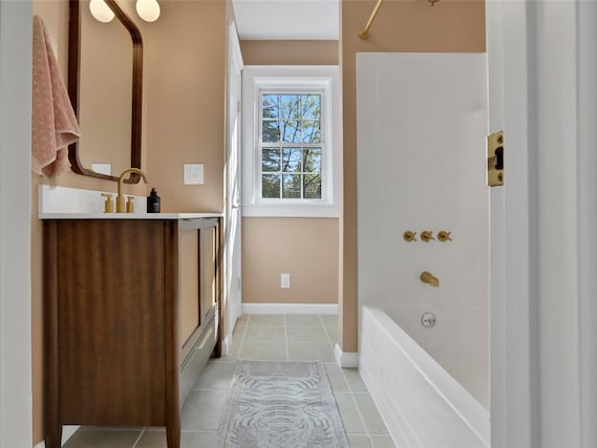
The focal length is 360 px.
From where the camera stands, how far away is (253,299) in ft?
10.8

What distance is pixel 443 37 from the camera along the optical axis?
212 cm

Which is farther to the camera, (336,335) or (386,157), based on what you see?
(336,335)

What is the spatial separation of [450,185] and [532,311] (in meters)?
1.83

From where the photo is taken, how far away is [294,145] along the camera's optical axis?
3.42 metres

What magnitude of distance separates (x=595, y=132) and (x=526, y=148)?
0.20 ft

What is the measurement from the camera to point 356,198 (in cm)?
207

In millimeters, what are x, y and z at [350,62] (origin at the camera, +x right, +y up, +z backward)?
(294, 914, -2076)

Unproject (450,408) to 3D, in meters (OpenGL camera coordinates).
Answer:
(0.42, -0.52, -1.04)

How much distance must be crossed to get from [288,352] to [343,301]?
0.60 metres

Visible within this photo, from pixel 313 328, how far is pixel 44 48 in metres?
2.44

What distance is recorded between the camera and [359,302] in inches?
81.3

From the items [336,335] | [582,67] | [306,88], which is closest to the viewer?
[582,67]

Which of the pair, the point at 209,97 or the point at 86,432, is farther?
the point at 209,97

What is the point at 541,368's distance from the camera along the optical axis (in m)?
0.36

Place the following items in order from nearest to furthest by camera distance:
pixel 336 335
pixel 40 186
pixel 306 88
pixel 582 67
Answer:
pixel 582 67 < pixel 40 186 < pixel 336 335 < pixel 306 88

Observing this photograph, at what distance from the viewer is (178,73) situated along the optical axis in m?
2.32

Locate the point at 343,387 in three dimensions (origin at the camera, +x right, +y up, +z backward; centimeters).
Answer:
(23, -85, -189)

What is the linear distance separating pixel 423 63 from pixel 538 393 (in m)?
2.05

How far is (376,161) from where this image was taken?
6.71 ft

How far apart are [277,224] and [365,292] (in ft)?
4.70

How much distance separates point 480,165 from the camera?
2.06 metres

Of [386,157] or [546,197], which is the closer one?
[546,197]
